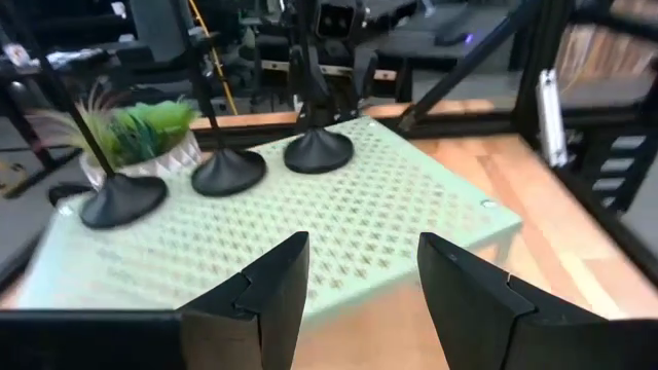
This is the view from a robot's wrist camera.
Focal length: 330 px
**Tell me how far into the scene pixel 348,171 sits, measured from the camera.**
around 11.7 in

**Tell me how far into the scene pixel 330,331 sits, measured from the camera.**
around 12.6 in

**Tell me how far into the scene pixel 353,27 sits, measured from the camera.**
around 15.8 in

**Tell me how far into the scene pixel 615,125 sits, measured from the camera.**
around 23.0 in

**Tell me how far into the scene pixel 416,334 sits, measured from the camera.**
around 12.2 in

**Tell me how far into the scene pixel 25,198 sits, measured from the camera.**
around 85.6 in

